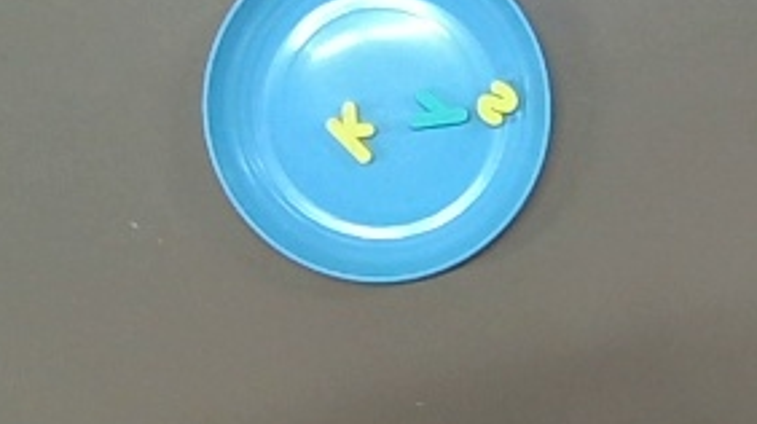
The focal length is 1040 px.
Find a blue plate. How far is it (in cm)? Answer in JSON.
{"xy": [379, 116], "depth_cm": 60.6}
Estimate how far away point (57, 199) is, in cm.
62.4
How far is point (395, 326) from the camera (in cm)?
62.9
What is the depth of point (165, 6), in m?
0.609
